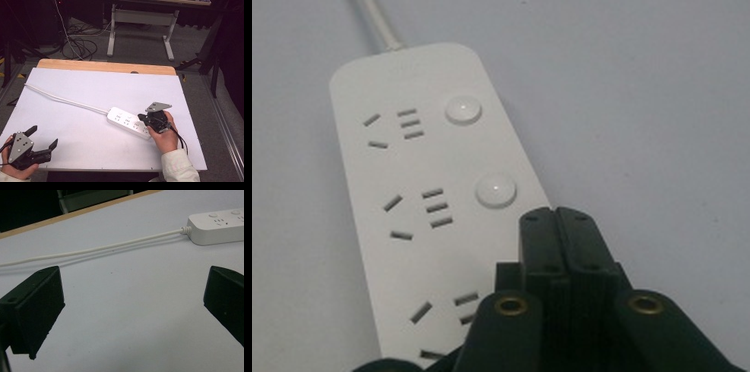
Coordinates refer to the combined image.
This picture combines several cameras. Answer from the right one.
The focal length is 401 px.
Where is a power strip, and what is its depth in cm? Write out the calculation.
Location: (416, 171)
Edge pixels: (349, 191), (525, 155)
Size in pixels = sqrt((525 - 349)^2 + (191 - 155)^2) = 180 px
Actual size: about 6.5 cm
Distance = focal length * actual size / size in pixels = 401 * 6.5 / 180 = 14.5 cm
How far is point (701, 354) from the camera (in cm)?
5.8
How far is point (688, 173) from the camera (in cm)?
19.2
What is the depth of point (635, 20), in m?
0.252
